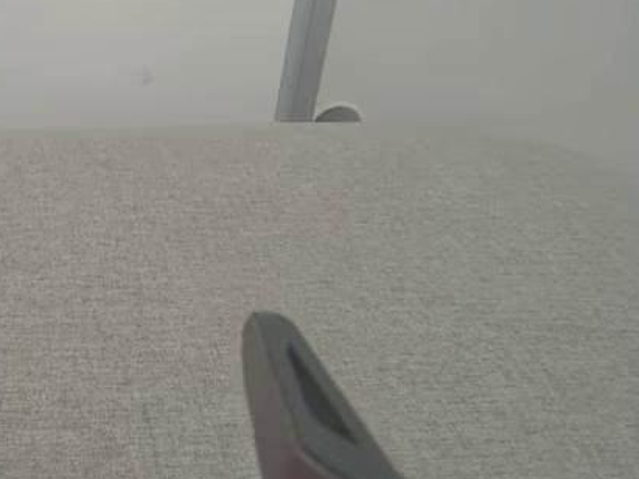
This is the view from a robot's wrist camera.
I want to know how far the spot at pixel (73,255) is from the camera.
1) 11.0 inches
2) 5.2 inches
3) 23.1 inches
1

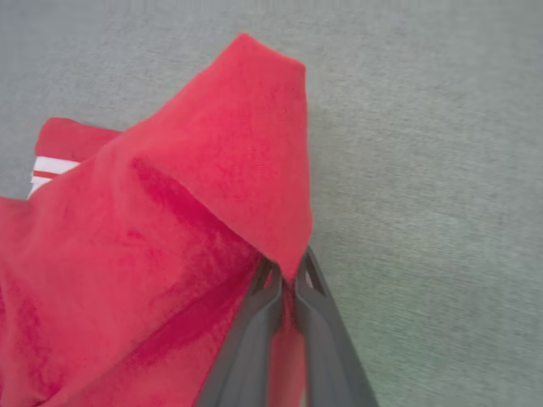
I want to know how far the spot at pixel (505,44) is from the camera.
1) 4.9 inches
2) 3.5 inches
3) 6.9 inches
3

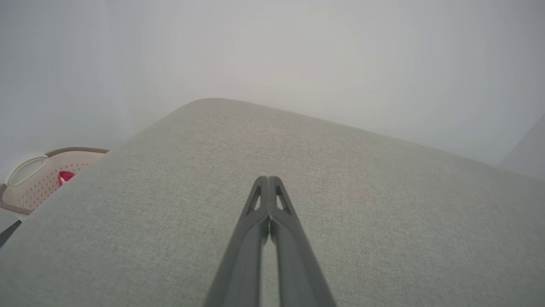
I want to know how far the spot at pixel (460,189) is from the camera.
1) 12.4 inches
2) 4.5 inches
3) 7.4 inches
1

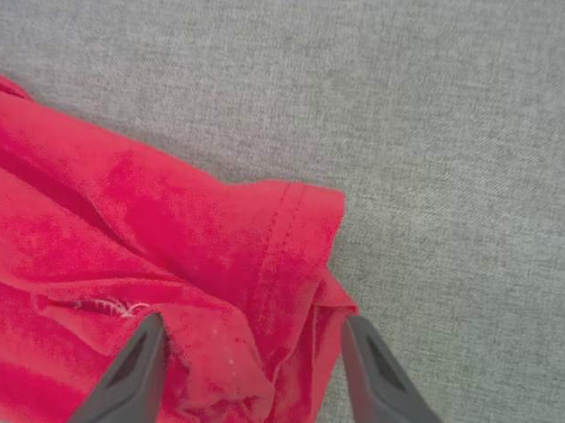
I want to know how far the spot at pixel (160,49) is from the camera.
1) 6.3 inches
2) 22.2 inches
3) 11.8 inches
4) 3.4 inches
1

